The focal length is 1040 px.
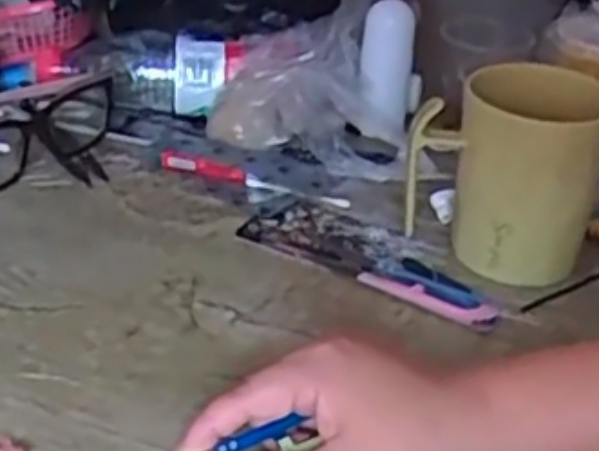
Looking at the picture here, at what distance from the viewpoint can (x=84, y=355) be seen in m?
0.517

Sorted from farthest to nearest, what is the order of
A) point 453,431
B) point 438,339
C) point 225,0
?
point 225,0 > point 438,339 > point 453,431

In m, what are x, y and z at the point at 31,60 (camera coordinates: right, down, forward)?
(-0.201, -0.123, 0.764)

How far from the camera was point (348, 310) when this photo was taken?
0.577 meters

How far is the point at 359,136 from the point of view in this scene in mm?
765

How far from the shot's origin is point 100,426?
47.8 centimetres

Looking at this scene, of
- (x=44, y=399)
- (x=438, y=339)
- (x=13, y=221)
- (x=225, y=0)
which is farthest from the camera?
(x=225, y=0)

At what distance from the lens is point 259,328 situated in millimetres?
552

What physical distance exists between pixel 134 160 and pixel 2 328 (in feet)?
0.677

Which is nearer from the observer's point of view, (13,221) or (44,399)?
(44,399)

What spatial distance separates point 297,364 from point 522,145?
206 millimetres

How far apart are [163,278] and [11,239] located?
0.099 metres

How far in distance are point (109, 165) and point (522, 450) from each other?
368mm

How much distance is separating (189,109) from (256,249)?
0.584 ft

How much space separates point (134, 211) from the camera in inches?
25.71

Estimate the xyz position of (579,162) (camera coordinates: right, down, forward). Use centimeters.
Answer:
(15.2, -3.5, 56.7)

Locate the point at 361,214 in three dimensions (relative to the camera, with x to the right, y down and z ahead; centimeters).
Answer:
(3.9, -0.7, 66.0)

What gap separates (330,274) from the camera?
1.979 ft

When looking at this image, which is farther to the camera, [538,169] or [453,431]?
[538,169]

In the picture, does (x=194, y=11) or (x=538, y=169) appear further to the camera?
(x=194, y=11)

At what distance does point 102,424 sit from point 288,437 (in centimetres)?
8.8

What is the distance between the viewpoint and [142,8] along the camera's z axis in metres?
0.737

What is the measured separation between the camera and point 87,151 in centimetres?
70.8
